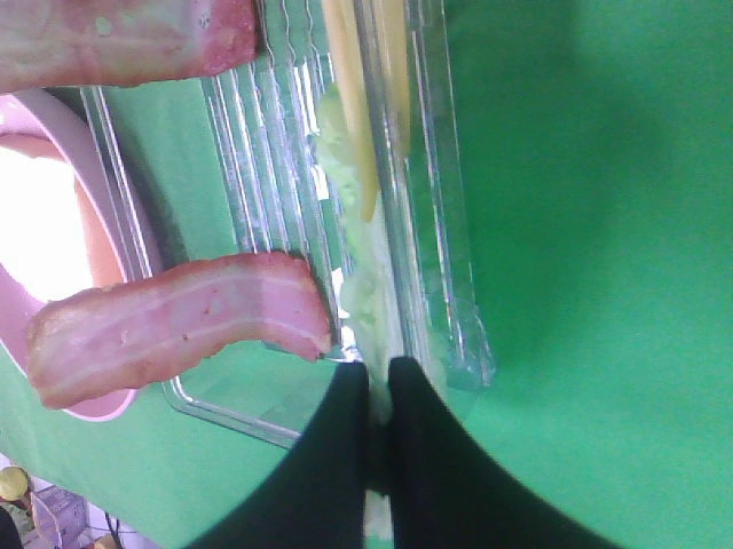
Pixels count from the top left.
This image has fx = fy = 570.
Looking through the camera, the surface at (128, 342) is about 22.7 cm away.
Of the surface at (178, 110) and the surface at (467, 309), the shallower in depth is the surface at (467, 309).
As far as I can tell, the surface at (457, 263) is 19.9 cm from the camera.
Checking the surface at (533, 68) against the surface at (159, 116), the farther from the camera turns out to be the surface at (159, 116).
From the viewpoint of this photo, the surface at (210, 119) is 25.2 cm away.
The surface at (457, 263) and the surface at (467, 309) are 1.7 cm apart.
